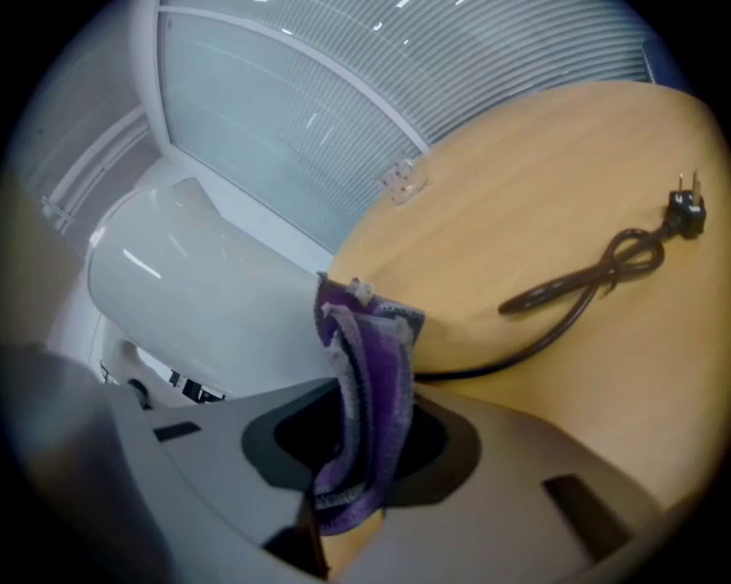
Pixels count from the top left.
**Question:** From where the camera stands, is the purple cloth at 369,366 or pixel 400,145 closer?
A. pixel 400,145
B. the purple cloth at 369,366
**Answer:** B

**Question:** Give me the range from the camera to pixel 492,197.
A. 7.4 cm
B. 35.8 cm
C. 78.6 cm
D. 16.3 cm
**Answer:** D

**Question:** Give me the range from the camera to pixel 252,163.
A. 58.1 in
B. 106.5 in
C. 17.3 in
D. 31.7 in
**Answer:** D

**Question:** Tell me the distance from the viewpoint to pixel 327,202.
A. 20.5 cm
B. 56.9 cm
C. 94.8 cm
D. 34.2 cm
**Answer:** C

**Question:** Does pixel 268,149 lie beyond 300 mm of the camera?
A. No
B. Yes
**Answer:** B

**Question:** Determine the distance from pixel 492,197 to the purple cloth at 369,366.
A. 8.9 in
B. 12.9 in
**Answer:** A

